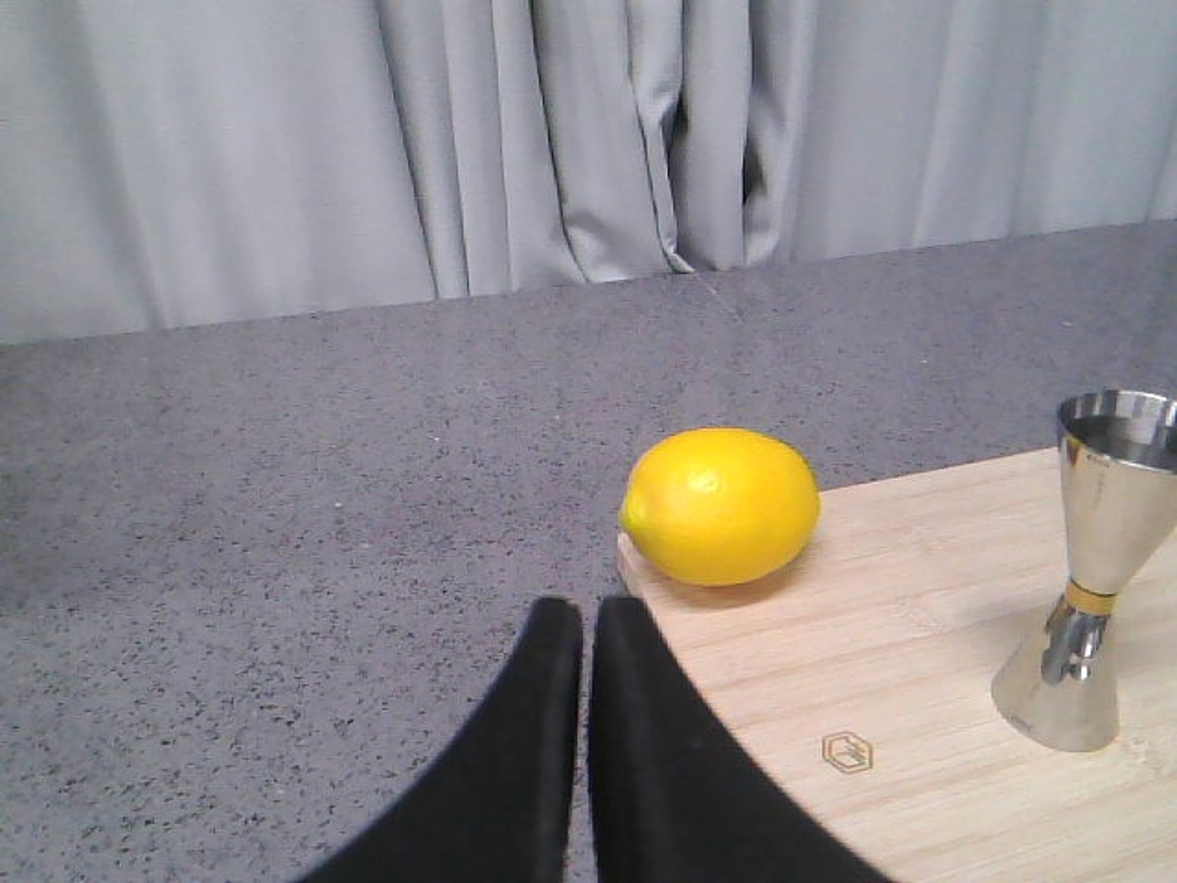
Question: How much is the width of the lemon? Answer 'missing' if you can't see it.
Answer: Around 8.1 centimeters.

